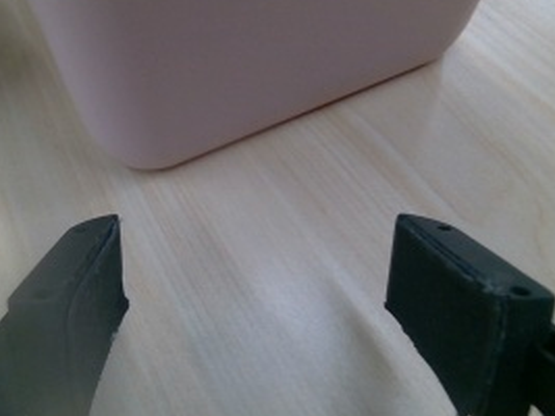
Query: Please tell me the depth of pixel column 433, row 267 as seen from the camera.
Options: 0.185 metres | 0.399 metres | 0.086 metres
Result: 0.086 metres
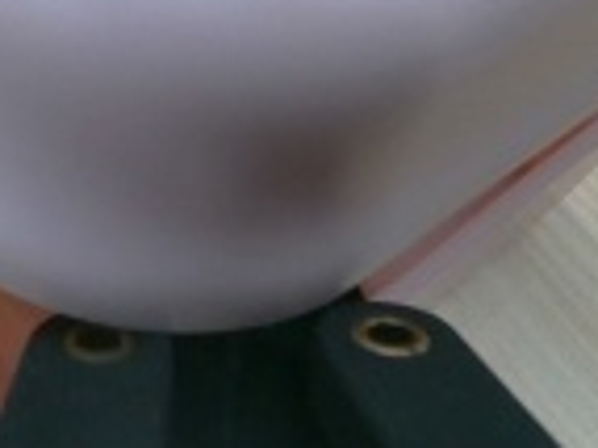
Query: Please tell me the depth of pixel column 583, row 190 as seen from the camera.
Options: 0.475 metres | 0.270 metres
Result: 0.270 metres
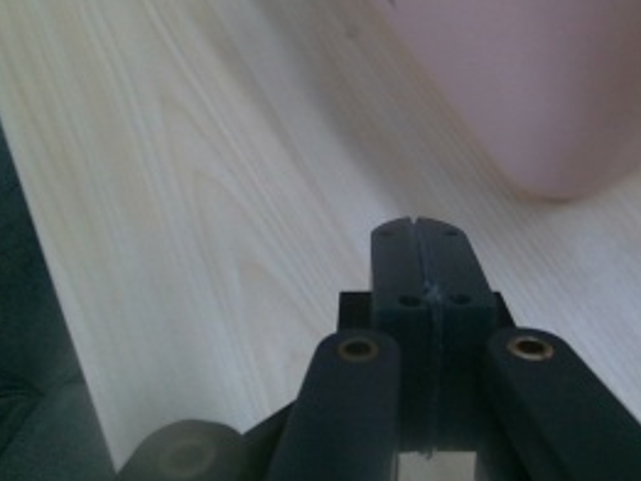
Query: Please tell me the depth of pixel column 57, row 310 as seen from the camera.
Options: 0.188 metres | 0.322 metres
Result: 0.322 metres
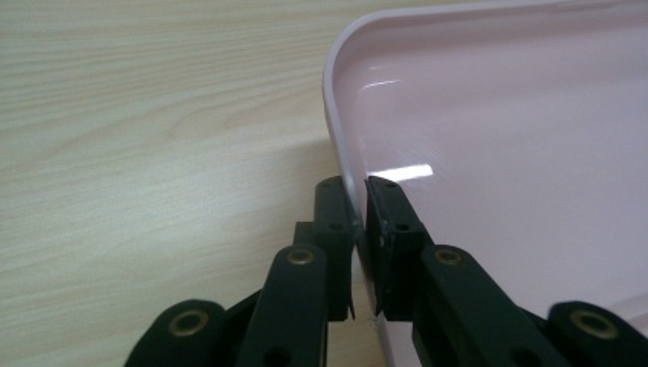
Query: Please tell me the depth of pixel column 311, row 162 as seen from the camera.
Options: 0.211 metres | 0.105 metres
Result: 0.211 metres
